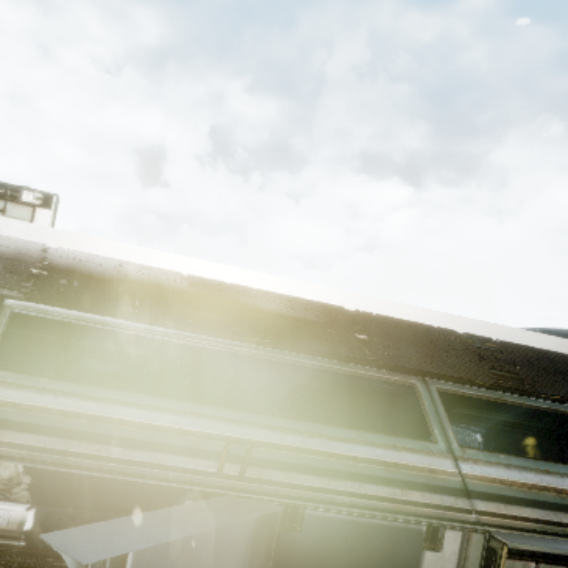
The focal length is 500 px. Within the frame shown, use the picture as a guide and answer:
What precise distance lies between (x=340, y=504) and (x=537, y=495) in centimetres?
174

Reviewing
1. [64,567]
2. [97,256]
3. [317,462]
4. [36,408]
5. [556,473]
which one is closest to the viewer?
[36,408]

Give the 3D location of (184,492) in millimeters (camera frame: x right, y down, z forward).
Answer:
(-2275, 4748, 10827)

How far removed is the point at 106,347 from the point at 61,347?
433 cm

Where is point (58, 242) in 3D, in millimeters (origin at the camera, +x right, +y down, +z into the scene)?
(-2618, -474, 5466)

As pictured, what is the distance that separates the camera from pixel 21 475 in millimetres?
9027

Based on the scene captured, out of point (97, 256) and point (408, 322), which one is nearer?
point (97, 256)

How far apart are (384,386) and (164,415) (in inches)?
415

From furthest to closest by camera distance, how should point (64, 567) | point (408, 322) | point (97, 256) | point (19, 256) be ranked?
1. point (64, 567)
2. point (408, 322)
3. point (97, 256)
4. point (19, 256)

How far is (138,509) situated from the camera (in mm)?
9124

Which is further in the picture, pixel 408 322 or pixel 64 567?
pixel 64 567

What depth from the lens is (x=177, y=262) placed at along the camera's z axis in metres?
5.91

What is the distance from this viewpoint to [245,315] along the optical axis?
5411 millimetres

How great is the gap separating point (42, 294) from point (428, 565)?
12.8 feet

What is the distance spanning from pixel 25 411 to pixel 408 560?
106 inches

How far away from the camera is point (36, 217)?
25.5 feet

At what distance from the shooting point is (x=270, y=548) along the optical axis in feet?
9.53

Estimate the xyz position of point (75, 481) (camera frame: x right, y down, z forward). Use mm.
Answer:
(-4165, 3955, 9195)

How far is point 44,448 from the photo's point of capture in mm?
2802

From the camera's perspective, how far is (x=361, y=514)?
10.7 ft

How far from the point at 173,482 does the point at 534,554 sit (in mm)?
2413

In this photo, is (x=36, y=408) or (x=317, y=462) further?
(x=317, y=462)

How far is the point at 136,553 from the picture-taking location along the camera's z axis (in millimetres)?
1968
